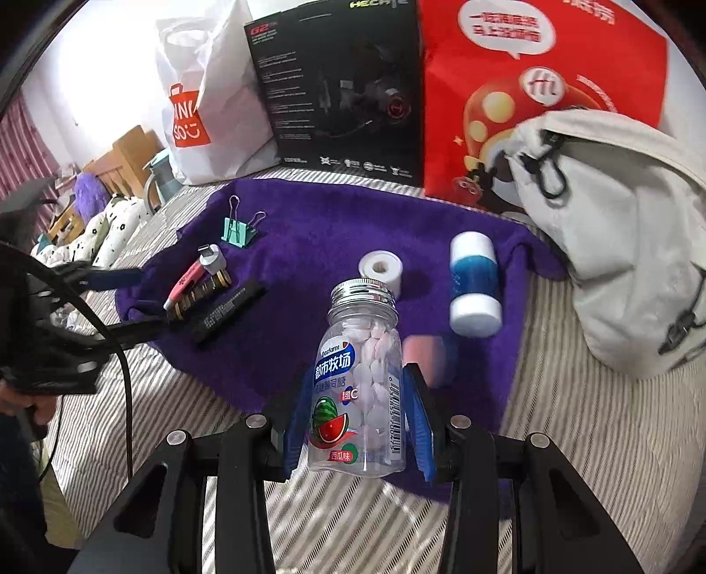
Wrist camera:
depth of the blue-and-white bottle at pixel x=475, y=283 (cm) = 17.0
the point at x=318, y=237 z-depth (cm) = 25.8
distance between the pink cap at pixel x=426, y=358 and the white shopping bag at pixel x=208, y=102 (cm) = 36.9
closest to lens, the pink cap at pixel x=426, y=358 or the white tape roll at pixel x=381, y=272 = pink cap
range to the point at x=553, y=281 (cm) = 20.5
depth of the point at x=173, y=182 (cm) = 42.9
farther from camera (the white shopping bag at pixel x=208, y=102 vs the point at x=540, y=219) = white shopping bag at pixel x=208, y=102
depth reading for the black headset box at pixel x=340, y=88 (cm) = 22.6
